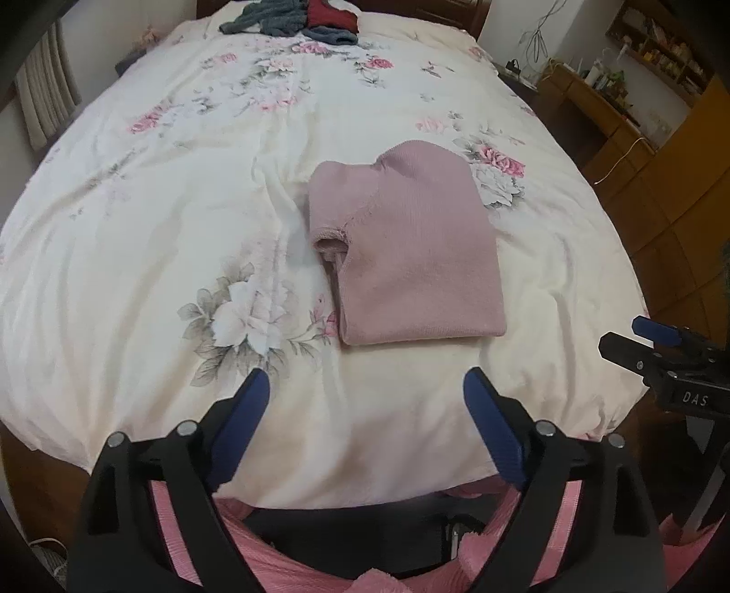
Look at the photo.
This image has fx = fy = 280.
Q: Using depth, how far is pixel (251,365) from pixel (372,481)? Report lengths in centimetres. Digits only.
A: 17.9
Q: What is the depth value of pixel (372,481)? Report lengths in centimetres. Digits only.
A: 25.6
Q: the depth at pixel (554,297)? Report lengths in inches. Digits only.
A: 15.3
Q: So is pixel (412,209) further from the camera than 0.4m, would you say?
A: No
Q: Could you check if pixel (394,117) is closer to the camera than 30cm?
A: No
